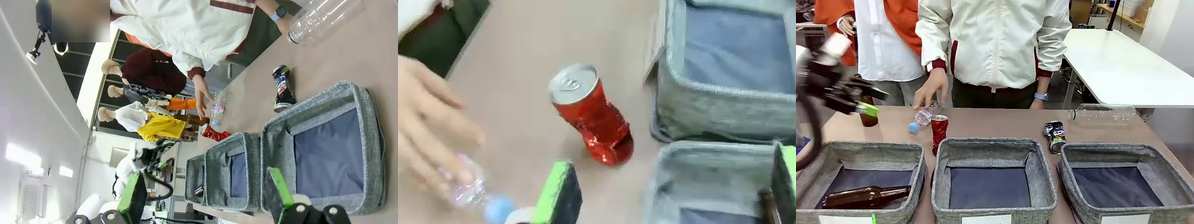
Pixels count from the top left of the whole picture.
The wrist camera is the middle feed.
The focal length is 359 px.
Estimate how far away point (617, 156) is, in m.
0.387
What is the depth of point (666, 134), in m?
0.417
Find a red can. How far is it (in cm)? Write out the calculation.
Position in the image: (591, 114)
Edge pixels: (574, 128), (613, 105)
Size in pixels = √((613 − 574)² + (128 − 105)²) = 45 px
Actual size ≈ 4.4 cm
Depth = focal length × actual size ÷ size in pixels = 359 × 4.4 ÷ 45 = 35.1 cm
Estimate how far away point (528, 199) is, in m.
0.381
